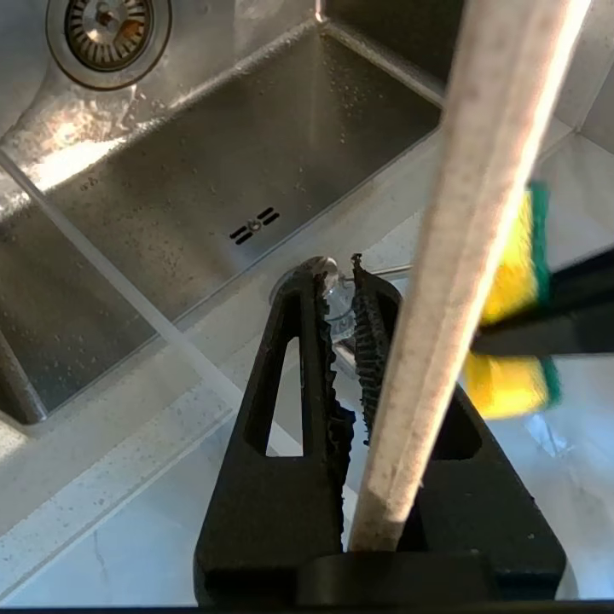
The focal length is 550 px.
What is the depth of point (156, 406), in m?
0.513
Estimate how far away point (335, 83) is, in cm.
58.0
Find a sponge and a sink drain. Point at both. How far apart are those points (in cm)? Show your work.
Sponge: at (511, 382), depth ≈ 18.4 cm
Sink drain: at (105, 32), depth ≈ 46.9 cm
Difference in the image plane ≈ 35.0 cm
Depth difference = 46.9 - 18.4 = 28.5 cm
Total distance = √(difference in the image plane² + depth difference²) = √(35.0² + 28.5²) = 45.1 cm
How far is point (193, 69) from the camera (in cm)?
54.8
